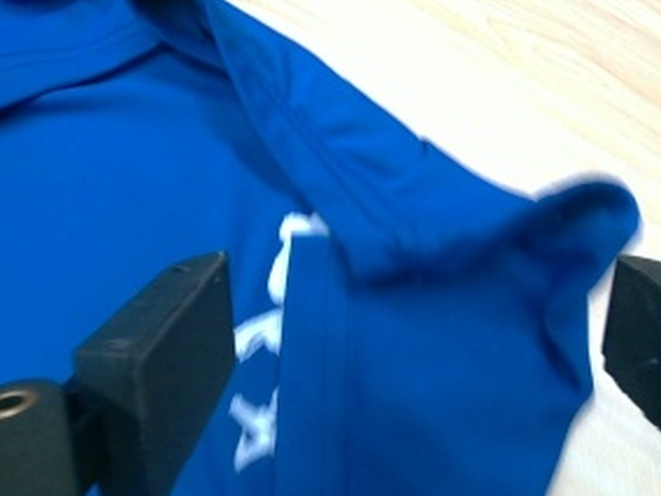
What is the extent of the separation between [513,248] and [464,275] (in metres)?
0.02

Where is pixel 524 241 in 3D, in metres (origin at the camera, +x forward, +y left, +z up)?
(0.172, -0.068, 0.002)

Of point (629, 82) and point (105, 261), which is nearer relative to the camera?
point (105, 261)

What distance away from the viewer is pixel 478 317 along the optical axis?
16.0cm

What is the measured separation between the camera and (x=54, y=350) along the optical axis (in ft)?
0.51

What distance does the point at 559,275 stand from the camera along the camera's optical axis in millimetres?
167

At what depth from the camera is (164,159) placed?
0.614ft

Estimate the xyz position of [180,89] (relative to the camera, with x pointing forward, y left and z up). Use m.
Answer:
(0.202, 0.058, 0.062)

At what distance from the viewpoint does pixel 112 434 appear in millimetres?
66

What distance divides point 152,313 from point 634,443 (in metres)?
0.14

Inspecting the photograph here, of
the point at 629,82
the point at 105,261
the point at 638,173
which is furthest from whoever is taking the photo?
the point at 629,82

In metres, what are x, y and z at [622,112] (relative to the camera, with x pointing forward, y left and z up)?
(0.207, -0.126, 0.058)

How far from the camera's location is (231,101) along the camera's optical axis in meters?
0.20

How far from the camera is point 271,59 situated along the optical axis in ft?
0.68

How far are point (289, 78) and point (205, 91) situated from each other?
0.03 meters

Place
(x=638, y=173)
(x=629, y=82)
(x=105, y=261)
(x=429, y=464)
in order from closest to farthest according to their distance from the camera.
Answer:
(x=429, y=464) < (x=105, y=261) < (x=638, y=173) < (x=629, y=82)

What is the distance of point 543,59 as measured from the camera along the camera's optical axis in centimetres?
22.0

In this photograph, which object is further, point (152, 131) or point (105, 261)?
point (152, 131)

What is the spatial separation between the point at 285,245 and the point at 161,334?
0.337 feet

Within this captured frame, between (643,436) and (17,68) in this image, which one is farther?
(17,68)

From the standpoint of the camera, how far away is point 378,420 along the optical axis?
0.15 meters

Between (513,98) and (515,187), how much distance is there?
1.81 inches

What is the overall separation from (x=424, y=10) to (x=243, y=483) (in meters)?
0.21
